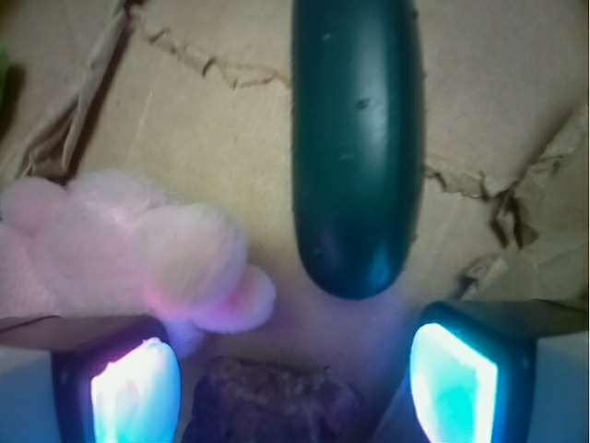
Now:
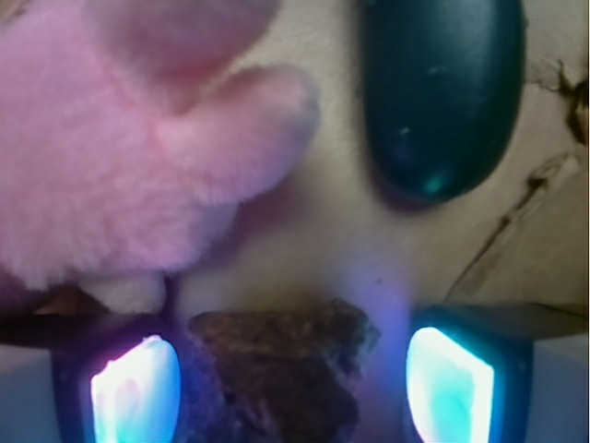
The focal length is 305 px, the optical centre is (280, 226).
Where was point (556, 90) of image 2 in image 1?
[478, 198]
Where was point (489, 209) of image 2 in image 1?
[417, 296]
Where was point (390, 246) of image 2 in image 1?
[336, 325]
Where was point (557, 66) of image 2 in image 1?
[478, 178]
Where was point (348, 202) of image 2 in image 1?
[303, 289]
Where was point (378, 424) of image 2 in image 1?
out of view
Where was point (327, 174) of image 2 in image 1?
[286, 266]
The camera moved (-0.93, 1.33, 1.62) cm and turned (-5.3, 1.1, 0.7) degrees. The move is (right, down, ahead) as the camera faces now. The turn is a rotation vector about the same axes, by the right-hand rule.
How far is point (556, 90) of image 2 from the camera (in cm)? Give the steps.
Match in image 1: (478, 198)
Lens distortion: too large to triangulate
Estimated depth ≈ 5.5 cm
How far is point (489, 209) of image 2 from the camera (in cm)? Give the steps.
Match in image 1: (417, 296)
Lens distortion: too large to triangulate
Estimated depth ≈ 5.8 cm
